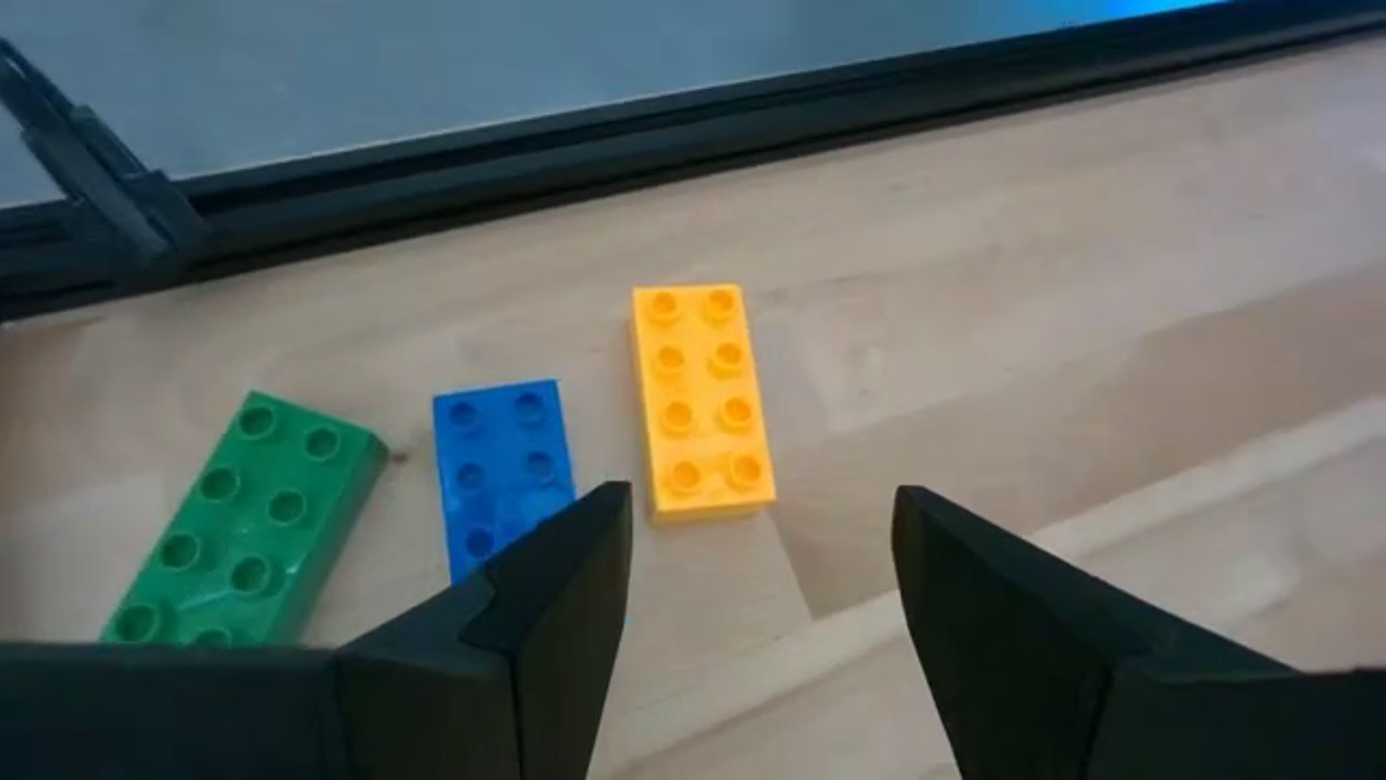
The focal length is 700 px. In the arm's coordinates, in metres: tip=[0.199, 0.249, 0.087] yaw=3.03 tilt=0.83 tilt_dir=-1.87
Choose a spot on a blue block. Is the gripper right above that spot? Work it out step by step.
Blue block: pixel (503, 471)
Spot straight below the gripper: (672, 614)
Gap right in the picture ≈ -0.047 m
Gap up in the picture ≈ 0.029 m
Picture right, in the arm's axes = (cos(yaw), sin(yaw)) = (cos(3.03), sin(3.03)) = (-0.994, 0.111)
Picture up, in the arm's axes = (-sin(yaw), cos(yaw)) = (-0.111, -0.994)
Move = gap right · picture right + gap up · picture up = -0.047 · (-0.994, 0.111) + 0.029 · (-0.111, -0.994) = (0.043, -0.034) m
New position = tip + move = (0.199, 0.249) + (0.043, -0.034) = (0.242, 0.215) m
Distance to move = √(0.043² + (-0.034)²) = 0.055 m
Lined up (within 0.02 m)? 0.055 ≥ 0.02, so no
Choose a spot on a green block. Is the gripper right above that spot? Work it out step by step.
Green block: pixel (234, 521)
Spot straight below the gripper: (672, 614)
Gap right in the picture ≈ -0.105 m
Gap up in the picture ≈ 0.013 m
Picture right, in the arm's axes = (cos(yaw), sin(yaw)) = (cos(3.03), sin(3.03)) = (-0.994, 0.111)
Picture up, in the arm's axes = (-sin(yaw), cos(yaw)) = (-0.111, -0.994)
Move = gap right · picture right + gap up · picture up = -0.105 · (-0.994, 0.111) + 0.013 · (-0.111, -0.994) = (0.103, -0.025) m
New position = tip + move = (0.199, 0.249) + (0.103, -0.025) = (0.302, 0.224) m
Distance to move = √(0.103² + (-0.025)²) = 0.106 m
Lined up (within 0.02 m)? 0.106 ≥ 0.02, so no
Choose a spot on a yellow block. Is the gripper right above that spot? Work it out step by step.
Yellow block: pixel (700, 399)
Spot straight below the gripper: (672, 614)
Gap right in the picture ≈ 0.003 m
Gap up in the picture ≈ 0.054 m
Picture right, in the arm's axes = (cos(yaw), sin(yaw)) = (cos(3.03), sin(3.03)) = (-0.994, 0.111)
Picture up, in the arm's axes = (-sin(yaw), cos(yaw)) = (-0.111, -0.994)
Move = gap right · picture right + gap up · picture up = 0.003 · (-0.994, 0.111) + 0.054 · (-0.111, -0.994) = (-0.009, -0.053) m
New position = tip + move = (0.199, 0.249) + (-0.009, -0.053) = (0.190, 0.196) m
Distance to move = √((-0.009)² + (-0.053)²) = 0.054 m
Lined up (within 0.02 m)? 0.054 ≥ 0.02, so no
